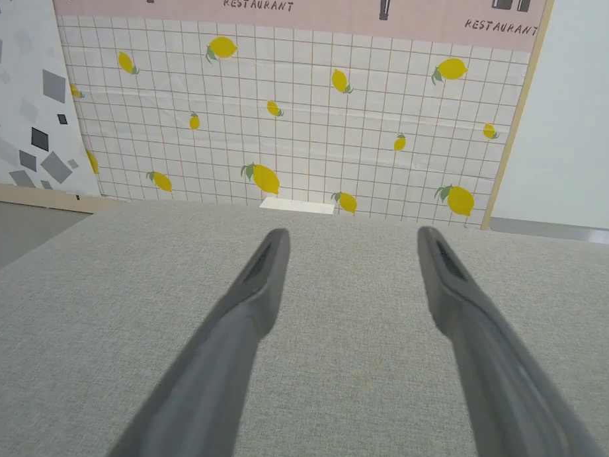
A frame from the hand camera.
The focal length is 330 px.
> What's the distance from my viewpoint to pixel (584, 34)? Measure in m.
0.804 m
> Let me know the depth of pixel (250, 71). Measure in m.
0.874 m
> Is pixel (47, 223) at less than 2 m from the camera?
Yes
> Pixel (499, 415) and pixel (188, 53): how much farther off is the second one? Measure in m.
0.815 m
